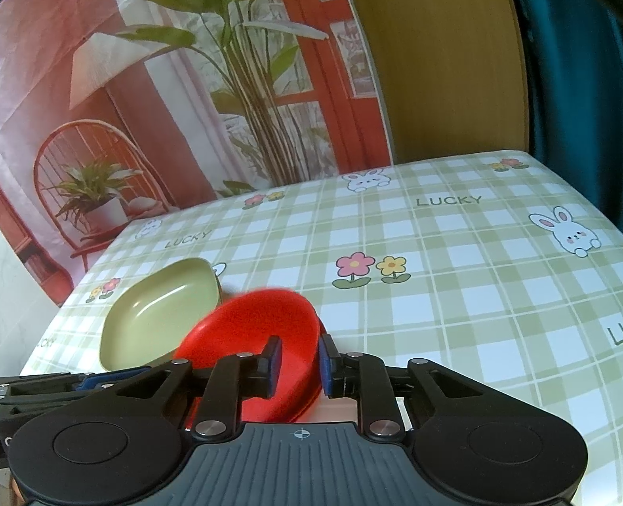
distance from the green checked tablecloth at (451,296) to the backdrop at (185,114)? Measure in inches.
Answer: roughly 21.7 inches
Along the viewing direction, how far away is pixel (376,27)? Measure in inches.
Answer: Looks like 15.4 inches.
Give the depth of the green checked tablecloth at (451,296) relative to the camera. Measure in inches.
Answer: It's 9.6 inches away.
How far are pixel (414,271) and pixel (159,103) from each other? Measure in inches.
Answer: I'd say 21.6 inches.
